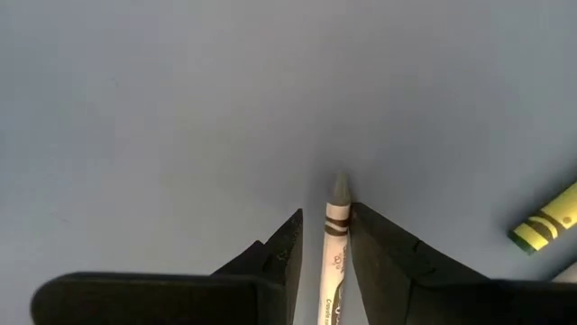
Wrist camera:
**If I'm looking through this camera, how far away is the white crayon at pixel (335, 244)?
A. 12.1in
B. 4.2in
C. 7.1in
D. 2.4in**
B.

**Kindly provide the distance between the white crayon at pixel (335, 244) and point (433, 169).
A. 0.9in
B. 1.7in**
B.

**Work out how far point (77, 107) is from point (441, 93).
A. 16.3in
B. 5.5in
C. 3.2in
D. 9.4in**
B.

